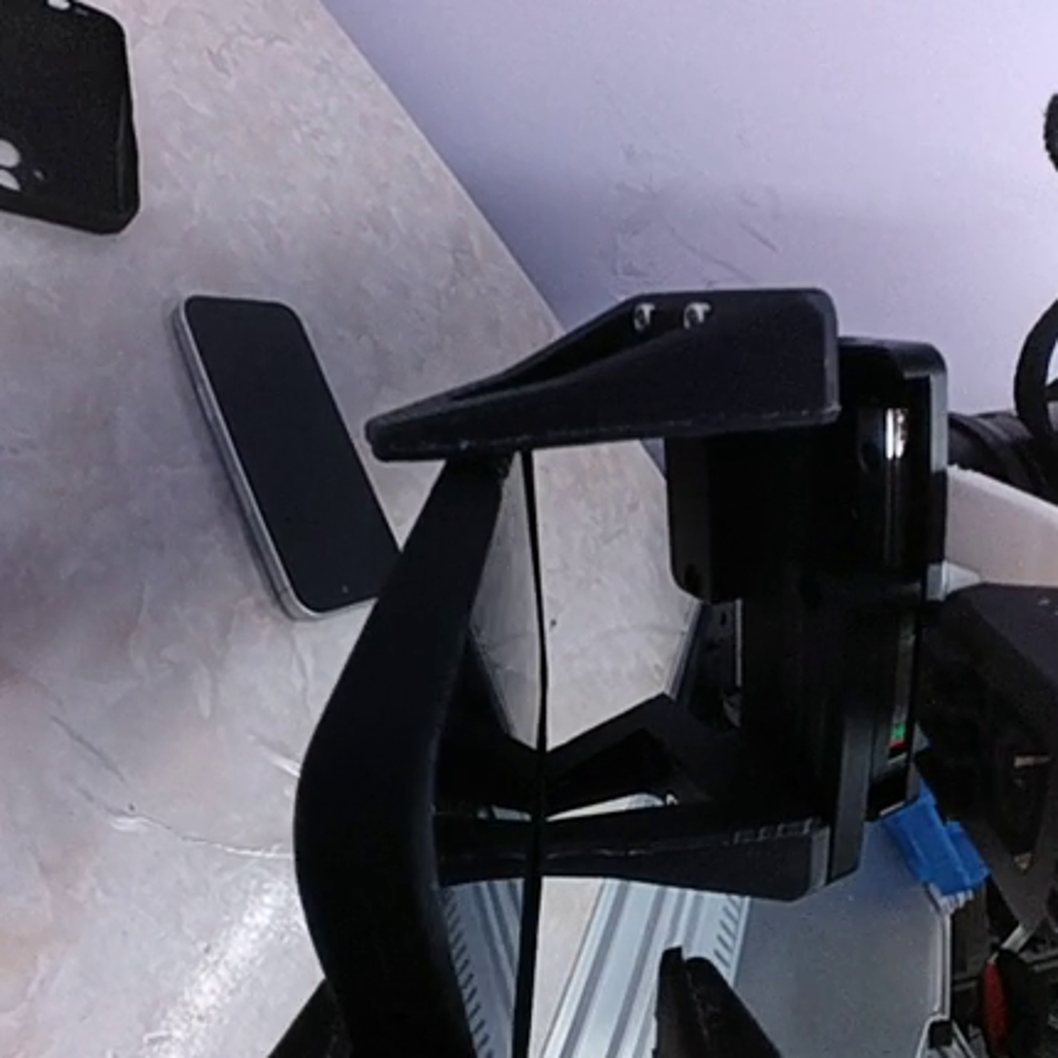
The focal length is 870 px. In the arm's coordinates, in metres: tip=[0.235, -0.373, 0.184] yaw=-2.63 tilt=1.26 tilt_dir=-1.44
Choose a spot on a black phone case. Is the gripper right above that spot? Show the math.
Black phone case: pixel (55, 99)
Spot straight below the gripper: (32, 1017)
Error right in the image: about -0.115 m, after correcting for the viewing angle (in raw pixels, the point is right of the landing spot)
Error up in the image: about 0.335 m
Image right, in the arm's axes = (cos(yaw), sin(yaw)) = (cos(-2.63), sin(-2.63)) = (-0.872, -0.490)
Image up, in the arm's axes = (-sin(yaw), cos(yaw)) = (0.490, -0.872)
Move = error right * image right + error up * image up = -0.115 * (-0.872, -0.490) + 0.335 * (0.490, -0.872) = (0.264, -0.236) m
Target = tip + move = (0.235, -0.373) + (0.264, -0.236) = (0.499, -0.609) m
Length of the move = sqrt(0.264^2 + (-0.236)^2) = 0.354 m
Lined up (within 0.02 m)? 0.354 >= 0.02, so no
